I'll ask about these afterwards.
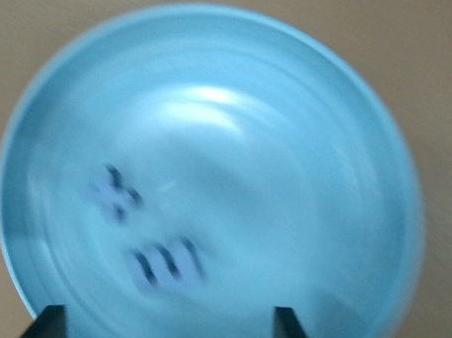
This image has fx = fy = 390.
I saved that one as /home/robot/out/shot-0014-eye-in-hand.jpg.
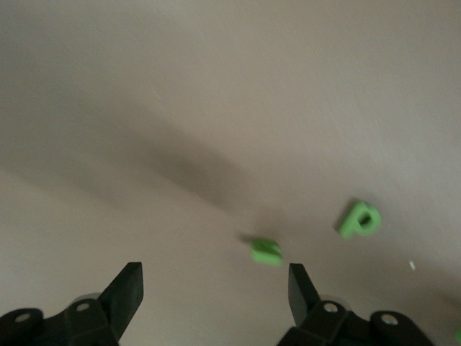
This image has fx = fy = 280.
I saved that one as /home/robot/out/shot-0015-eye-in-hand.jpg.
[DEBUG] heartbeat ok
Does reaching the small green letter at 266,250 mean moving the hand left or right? right
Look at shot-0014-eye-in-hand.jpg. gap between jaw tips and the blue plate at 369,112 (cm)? 12.5cm
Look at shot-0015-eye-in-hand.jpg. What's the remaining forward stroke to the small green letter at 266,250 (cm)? 6.4cm
